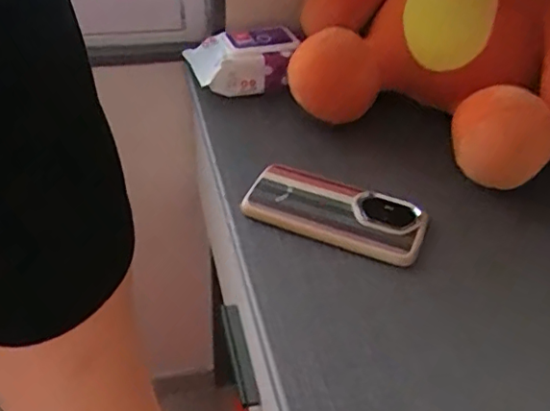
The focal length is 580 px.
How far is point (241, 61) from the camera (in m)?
0.628
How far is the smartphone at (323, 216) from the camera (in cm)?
53.5
